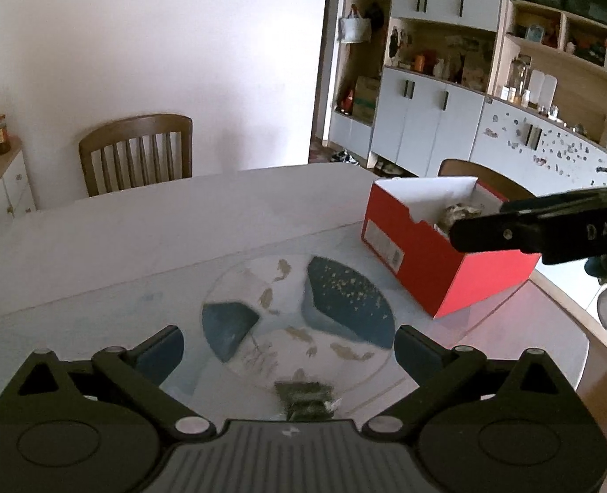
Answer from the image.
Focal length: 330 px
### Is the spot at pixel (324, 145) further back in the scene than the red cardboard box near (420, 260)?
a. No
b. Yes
b

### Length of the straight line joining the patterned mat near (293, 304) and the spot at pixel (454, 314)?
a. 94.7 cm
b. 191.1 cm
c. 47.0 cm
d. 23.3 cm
d

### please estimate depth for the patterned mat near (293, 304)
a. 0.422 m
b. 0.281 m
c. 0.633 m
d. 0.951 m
a

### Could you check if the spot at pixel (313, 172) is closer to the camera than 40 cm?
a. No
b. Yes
a

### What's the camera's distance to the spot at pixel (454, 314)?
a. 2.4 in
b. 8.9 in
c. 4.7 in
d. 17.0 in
d

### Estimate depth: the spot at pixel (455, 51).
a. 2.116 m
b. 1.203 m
a

